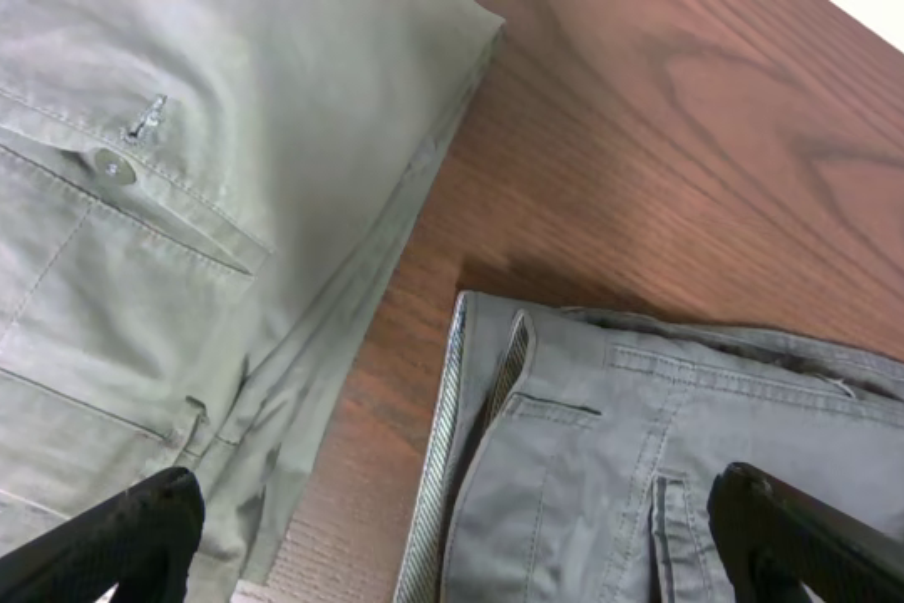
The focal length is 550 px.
[INFO] lateral move to align with the grey waistband at (735, 382): 146 mm right
